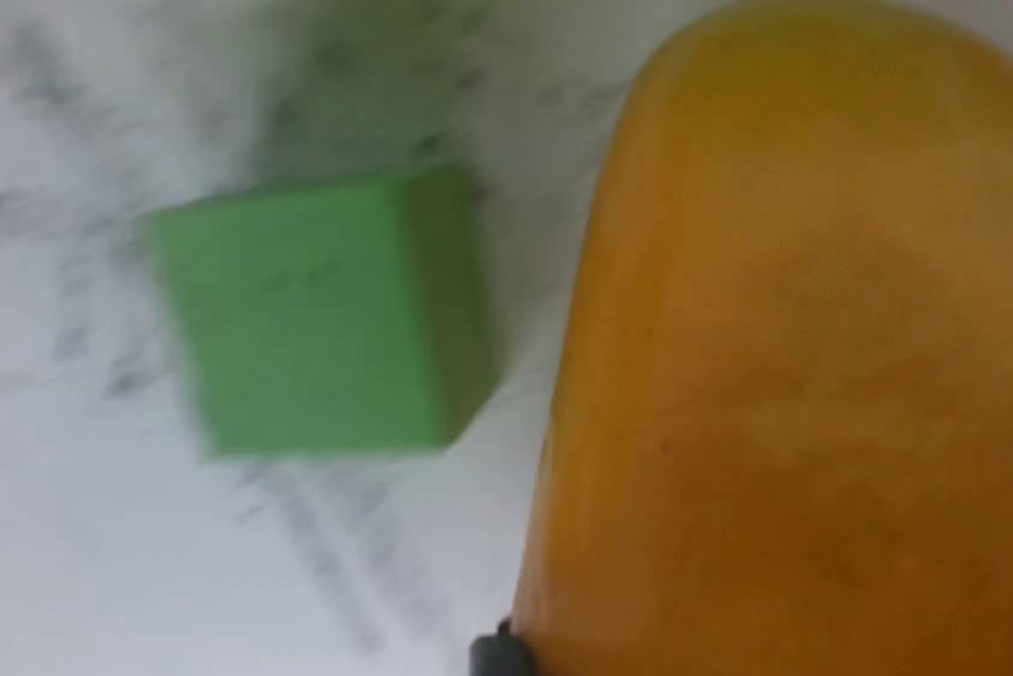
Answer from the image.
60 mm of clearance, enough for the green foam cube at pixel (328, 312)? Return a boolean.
true

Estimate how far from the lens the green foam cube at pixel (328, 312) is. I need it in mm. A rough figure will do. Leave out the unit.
134

